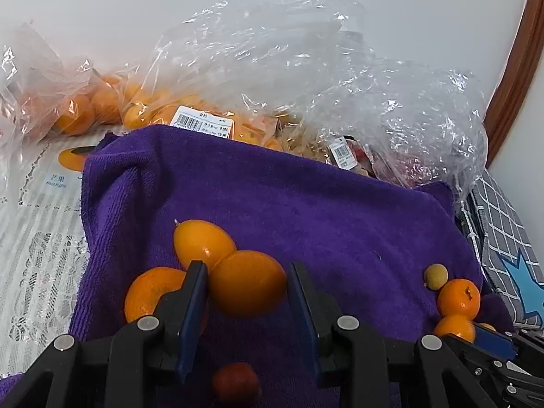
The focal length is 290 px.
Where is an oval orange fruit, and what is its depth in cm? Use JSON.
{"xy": [249, 283], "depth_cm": 11.2}
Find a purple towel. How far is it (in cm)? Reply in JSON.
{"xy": [298, 209], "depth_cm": 24.5}
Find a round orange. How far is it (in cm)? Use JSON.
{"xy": [147, 295], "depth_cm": 11.5}
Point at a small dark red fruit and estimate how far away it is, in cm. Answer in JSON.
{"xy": [235, 383], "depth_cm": 10.2}
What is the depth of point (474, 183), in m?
0.309
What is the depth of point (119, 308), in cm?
11.4
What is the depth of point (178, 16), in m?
0.280
